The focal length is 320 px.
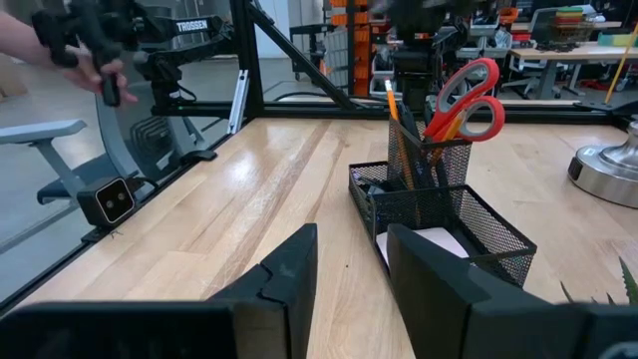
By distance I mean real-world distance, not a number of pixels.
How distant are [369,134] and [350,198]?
0.787 feet

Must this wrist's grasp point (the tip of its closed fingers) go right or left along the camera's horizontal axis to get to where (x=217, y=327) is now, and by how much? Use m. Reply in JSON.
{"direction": "left", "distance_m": 0.022}

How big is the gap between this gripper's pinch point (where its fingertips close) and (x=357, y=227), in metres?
0.256

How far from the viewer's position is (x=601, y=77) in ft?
12.158

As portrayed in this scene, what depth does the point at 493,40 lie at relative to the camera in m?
1.864

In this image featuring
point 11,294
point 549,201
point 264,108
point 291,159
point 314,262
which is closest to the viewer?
point 314,262

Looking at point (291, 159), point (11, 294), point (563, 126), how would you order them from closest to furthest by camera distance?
point (11, 294) → point (291, 159) → point (563, 126)

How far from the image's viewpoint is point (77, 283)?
30.3 centimetres

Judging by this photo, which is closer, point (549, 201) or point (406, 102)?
point (549, 201)

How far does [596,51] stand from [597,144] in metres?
1.899

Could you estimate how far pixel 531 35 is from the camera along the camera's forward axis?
225.5cm

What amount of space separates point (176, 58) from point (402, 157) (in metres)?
0.623

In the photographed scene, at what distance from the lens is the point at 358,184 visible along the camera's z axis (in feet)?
1.281

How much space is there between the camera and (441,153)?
12.79 inches

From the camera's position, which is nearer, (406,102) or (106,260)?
(106,260)

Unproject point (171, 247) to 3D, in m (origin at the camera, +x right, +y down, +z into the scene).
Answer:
(-0.161, 0.070, 0.344)

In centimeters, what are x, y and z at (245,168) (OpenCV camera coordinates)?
(-12.0, -2.3, 50.9)

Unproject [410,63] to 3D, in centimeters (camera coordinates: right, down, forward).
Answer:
(17.3, -23.4, 62.8)

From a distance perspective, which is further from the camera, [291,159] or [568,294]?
[291,159]

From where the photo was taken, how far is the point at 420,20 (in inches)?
19.12

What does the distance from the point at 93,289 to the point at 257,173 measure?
0.835 ft

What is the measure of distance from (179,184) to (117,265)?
166 millimetres

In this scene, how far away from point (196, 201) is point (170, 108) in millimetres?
465

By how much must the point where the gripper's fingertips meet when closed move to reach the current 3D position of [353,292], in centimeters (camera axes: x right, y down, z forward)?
(1.7, 7.7, 17.1)

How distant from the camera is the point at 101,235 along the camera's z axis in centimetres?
36.5

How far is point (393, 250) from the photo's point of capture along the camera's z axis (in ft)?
0.308

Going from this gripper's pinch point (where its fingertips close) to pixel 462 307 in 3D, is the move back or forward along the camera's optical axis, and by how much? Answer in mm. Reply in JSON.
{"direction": "back", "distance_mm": 52}
